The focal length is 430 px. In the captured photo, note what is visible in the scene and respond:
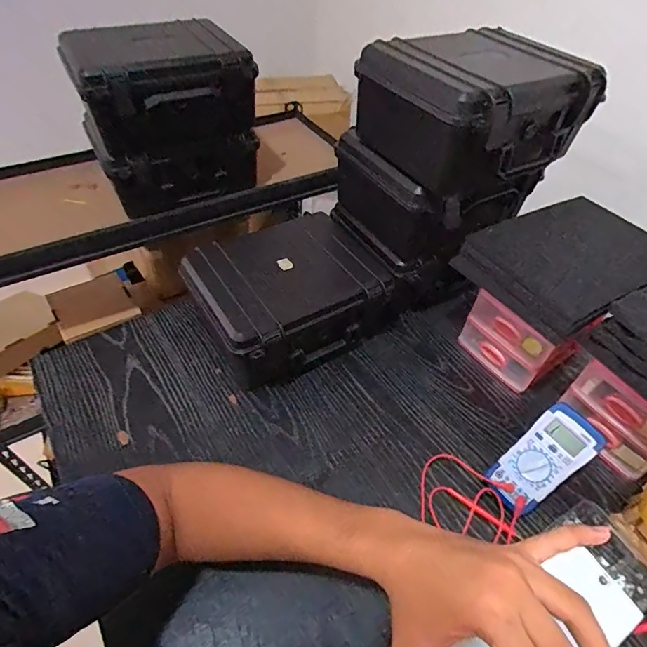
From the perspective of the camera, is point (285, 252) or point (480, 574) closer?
point (480, 574)

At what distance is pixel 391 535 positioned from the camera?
33.0 cm

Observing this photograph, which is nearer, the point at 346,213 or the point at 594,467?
the point at 594,467

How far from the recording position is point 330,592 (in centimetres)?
46.1

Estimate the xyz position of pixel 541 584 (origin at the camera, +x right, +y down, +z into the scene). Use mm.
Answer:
(145, 173, 284)

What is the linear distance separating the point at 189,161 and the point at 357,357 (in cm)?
48.6

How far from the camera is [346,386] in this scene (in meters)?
0.645

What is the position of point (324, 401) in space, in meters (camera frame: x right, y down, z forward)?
(0.002, 0.114, 0.630)

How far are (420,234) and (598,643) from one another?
1.837 feet

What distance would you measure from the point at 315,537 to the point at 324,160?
1119mm

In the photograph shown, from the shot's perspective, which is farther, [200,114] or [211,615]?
[200,114]

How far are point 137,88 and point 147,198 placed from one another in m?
0.208

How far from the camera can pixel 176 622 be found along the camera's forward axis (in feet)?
1.443

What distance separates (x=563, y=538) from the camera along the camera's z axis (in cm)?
31.4

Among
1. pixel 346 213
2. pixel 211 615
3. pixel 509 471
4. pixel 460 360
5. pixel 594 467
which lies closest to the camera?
pixel 211 615

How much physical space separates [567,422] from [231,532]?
403mm

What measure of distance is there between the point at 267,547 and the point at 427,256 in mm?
518

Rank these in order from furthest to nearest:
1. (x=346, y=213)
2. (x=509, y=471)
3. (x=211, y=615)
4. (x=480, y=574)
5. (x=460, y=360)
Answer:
(x=346, y=213)
(x=460, y=360)
(x=509, y=471)
(x=211, y=615)
(x=480, y=574)

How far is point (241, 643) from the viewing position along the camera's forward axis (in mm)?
438

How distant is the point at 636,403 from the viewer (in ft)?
1.746

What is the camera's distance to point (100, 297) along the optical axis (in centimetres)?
96.0

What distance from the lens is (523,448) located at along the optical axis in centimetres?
52.9

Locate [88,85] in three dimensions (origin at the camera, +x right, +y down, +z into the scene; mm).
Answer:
(-346, -349, 630)
